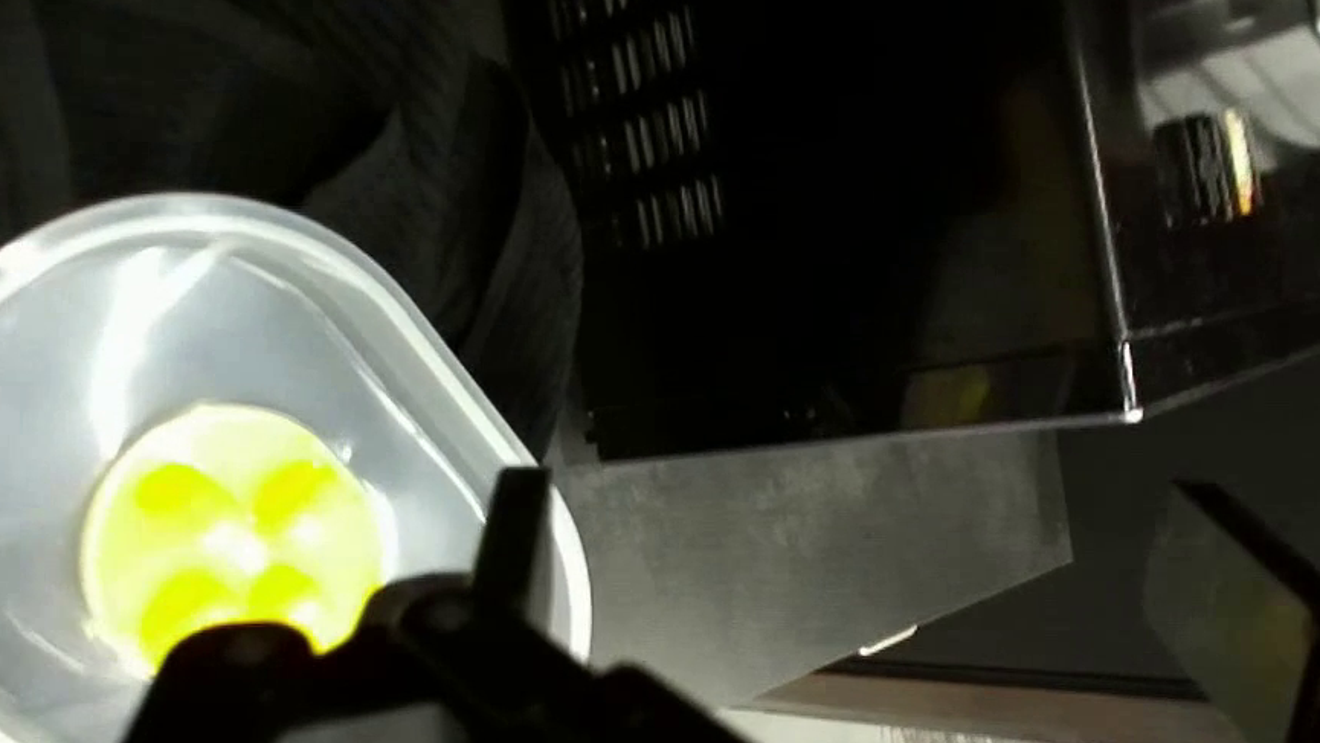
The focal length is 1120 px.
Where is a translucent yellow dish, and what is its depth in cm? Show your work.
Location: (231, 517)
Edge pixels: (81, 551), (385, 513)
Size in pixels = sqrt((385 - 81)**2 + (551 - 513)**2) = 306 px
Physical size ~ 10.6 cm
Distance = focal length * physical size / size in pixels = 1120 * 10.6 / 306 = 38.8 cm
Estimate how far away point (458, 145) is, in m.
0.435
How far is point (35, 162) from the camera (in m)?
0.298
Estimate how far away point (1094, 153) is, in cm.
43.3
